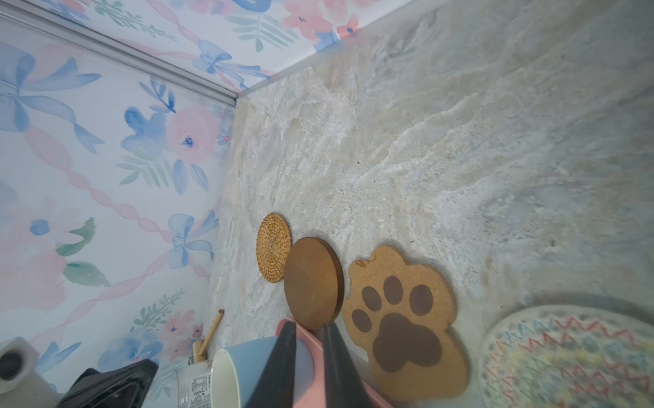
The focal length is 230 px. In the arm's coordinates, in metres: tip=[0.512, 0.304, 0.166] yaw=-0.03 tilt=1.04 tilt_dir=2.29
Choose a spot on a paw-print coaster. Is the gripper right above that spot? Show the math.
Paw-print coaster: pixel (400, 305)
Where the gripper would land: (438, 296)
Offset right in the picture ≈ -0.035 m
Offset up in the picture ≈ -0.010 m
Picture right, in the arm's axes = (cos(yaw), sin(yaw)) = (cos(-0.03), sin(-0.03)) = (1.000, -0.030)
Picture up, in the arm's axes = (-sin(yaw), cos(yaw)) = (0.030, 1.000)
Move = offset right × picture right + offset up × picture up = -0.035 × (1.000, -0.030) + (-0.010) × (0.030, 1.000) = (-0.035, -0.009) m
Goal = tip + move = (0.512, 0.304) + (-0.035, -0.009) = (0.477, 0.295) m
Distance to move = √((-0.035)² + (-0.009)²) = 0.036 m
Lined up (within 0.02 m)? 0.036 ≥ 0.02, so no
